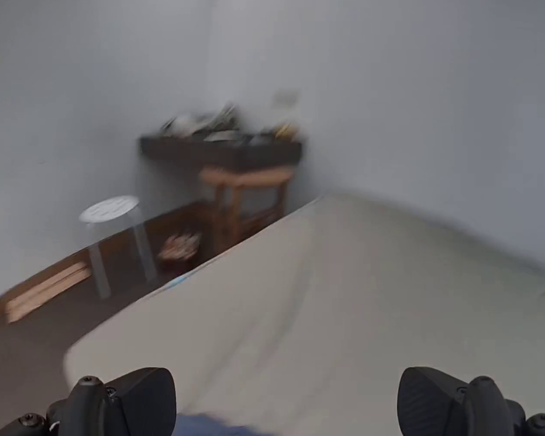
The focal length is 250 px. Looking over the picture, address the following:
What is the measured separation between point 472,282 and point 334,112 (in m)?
1.157

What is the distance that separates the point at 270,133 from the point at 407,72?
0.912 meters

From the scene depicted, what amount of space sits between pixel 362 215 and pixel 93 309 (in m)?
1.584

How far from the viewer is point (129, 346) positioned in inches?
16.43

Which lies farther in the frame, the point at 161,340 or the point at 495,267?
the point at 495,267

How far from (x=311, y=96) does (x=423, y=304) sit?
4.310 ft

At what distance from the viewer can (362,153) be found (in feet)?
4.400

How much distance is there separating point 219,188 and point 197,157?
27.0cm

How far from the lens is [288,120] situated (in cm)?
155.3

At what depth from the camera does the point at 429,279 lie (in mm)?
729

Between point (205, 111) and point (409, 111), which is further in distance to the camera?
point (205, 111)

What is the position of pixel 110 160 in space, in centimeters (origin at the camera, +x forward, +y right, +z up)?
(141.4, -107.5, 42.0)

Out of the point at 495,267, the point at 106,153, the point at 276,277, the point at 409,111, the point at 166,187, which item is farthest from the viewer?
the point at 166,187

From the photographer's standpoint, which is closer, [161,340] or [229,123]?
[161,340]

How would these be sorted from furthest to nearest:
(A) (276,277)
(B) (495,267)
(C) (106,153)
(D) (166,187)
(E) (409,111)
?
1. (D) (166,187)
2. (C) (106,153)
3. (E) (409,111)
4. (B) (495,267)
5. (A) (276,277)

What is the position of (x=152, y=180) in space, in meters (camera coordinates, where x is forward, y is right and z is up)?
(1.734, -0.903, 0.306)

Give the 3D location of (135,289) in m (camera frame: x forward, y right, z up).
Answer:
(1.294, -0.831, -0.397)

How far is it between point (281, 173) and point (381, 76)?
31.31 inches

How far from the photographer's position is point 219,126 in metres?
1.518

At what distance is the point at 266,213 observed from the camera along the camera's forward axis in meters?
1.330

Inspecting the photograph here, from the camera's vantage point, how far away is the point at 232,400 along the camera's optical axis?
1.117 ft

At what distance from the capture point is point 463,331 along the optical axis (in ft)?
1.627

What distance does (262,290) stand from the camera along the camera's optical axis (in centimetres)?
62.4
